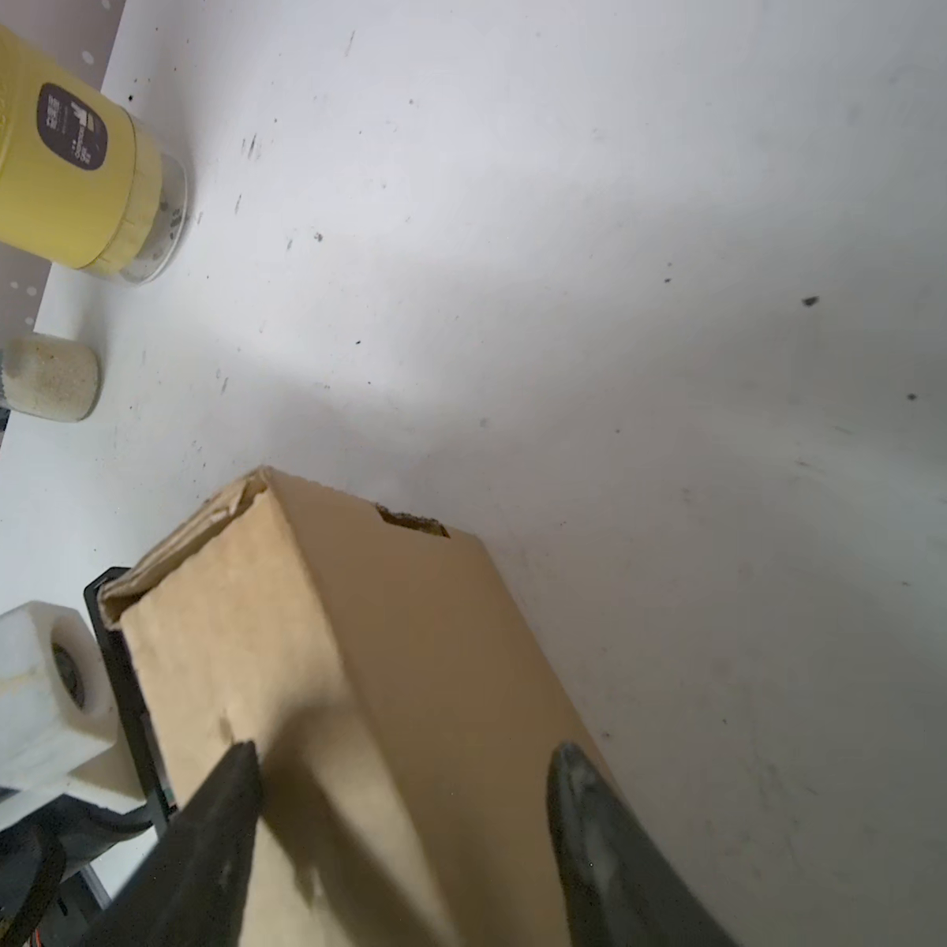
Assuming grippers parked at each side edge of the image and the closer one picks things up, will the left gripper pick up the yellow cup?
yes
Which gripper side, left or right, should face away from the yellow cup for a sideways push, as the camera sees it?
right
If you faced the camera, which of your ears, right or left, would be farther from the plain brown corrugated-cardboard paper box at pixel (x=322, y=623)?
left
